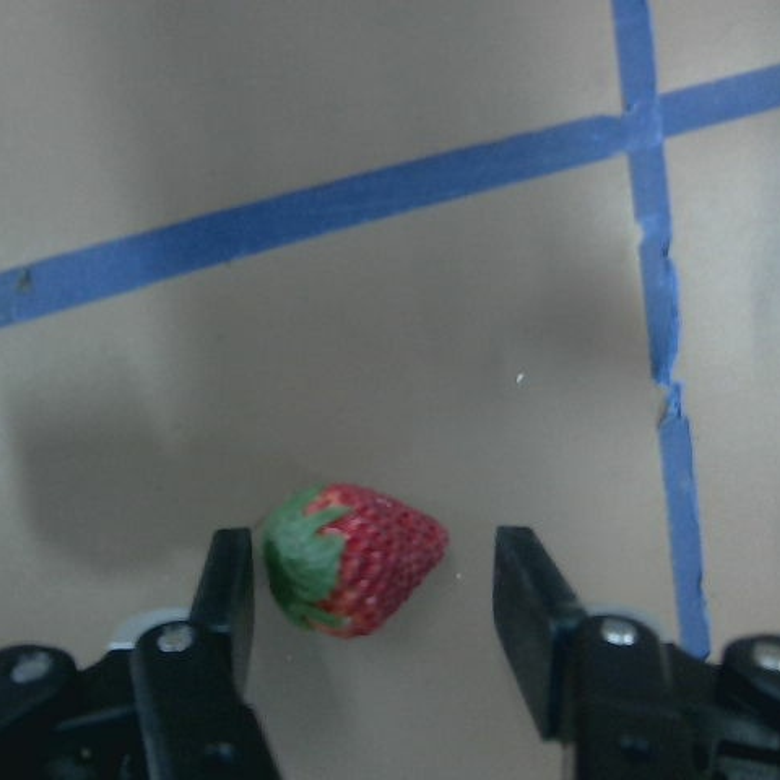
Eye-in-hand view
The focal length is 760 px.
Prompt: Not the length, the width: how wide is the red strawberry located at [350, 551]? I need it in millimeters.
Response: 31 mm

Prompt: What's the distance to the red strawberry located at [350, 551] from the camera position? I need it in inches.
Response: 5.9 in

